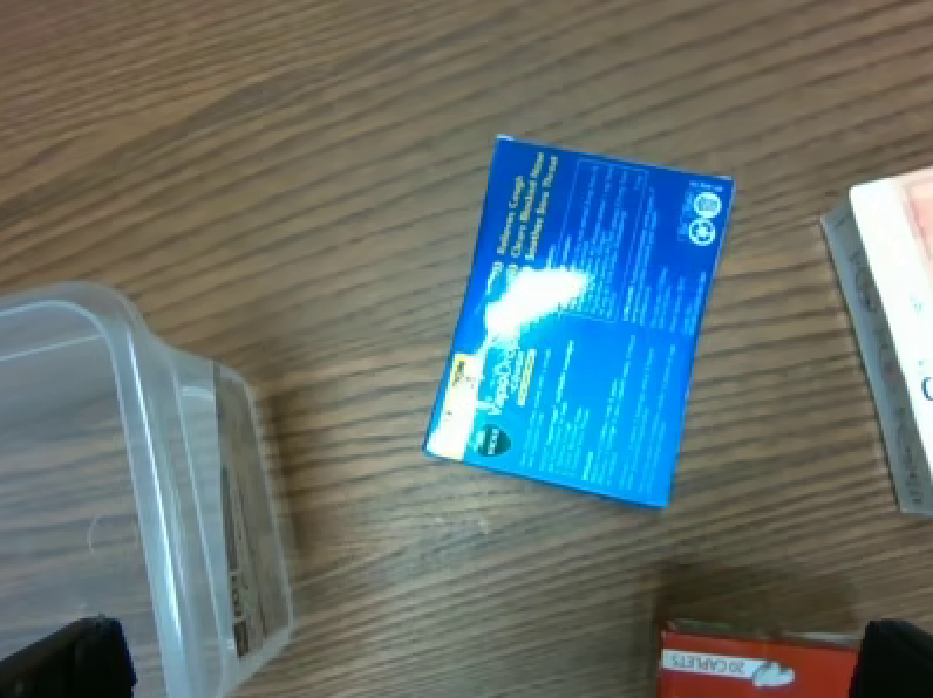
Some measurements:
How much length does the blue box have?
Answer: 11.0 cm
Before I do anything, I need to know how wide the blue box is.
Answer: 7.7 cm
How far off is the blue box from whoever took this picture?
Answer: 25.4 cm
